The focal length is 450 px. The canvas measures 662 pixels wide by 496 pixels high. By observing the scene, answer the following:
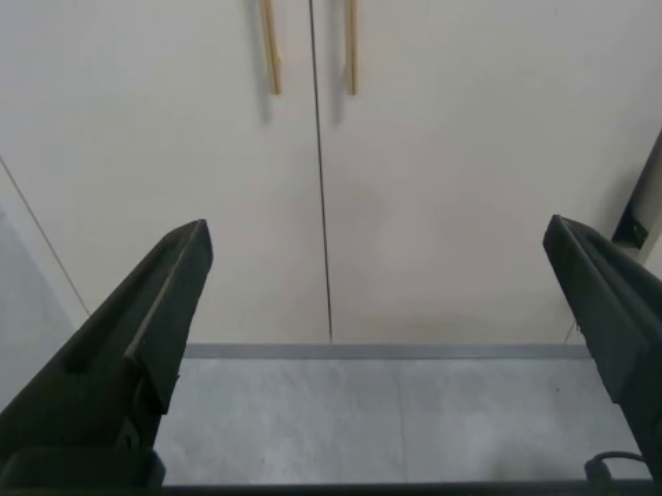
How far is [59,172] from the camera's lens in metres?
0.581

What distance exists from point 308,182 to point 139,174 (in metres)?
0.214

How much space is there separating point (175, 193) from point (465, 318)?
0.485 meters

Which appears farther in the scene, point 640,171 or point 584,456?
point 584,456

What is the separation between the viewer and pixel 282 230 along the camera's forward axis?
24.74 inches

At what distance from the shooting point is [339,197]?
1.946 ft

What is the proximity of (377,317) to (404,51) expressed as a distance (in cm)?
41.6

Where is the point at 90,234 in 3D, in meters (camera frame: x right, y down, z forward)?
(-0.339, -0.018, 0.640)

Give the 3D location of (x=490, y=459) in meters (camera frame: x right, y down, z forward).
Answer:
(0.261, 0.347, 0.711)

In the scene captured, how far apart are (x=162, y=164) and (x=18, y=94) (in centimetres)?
16.9

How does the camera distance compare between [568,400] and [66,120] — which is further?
[568,400]

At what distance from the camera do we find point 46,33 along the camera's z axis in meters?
0.478

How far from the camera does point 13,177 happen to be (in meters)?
0.586

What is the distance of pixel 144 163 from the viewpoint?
56.9 cm

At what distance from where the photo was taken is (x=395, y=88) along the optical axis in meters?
0.501

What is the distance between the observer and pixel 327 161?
0.561 m

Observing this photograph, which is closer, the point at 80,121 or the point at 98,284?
the point at 80,121

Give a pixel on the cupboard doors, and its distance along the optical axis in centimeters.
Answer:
(328, 166), 56.3 centimeters
